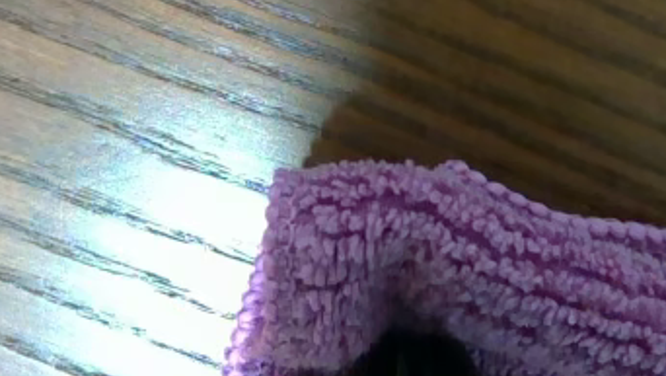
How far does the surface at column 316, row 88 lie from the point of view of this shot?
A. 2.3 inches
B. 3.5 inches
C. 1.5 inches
B
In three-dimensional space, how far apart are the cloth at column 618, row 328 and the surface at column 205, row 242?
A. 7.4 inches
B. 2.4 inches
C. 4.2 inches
B
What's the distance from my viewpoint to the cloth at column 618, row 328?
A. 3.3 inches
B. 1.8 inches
A
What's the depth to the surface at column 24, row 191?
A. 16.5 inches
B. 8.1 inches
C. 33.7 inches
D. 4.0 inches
D
